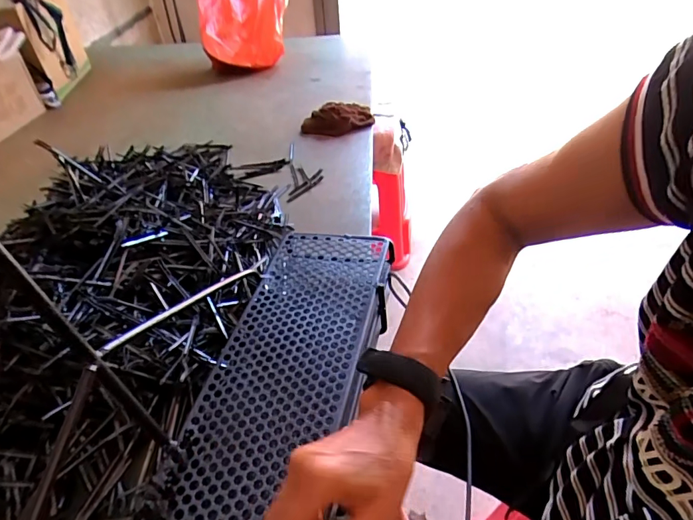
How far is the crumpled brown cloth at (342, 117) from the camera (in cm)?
96.1
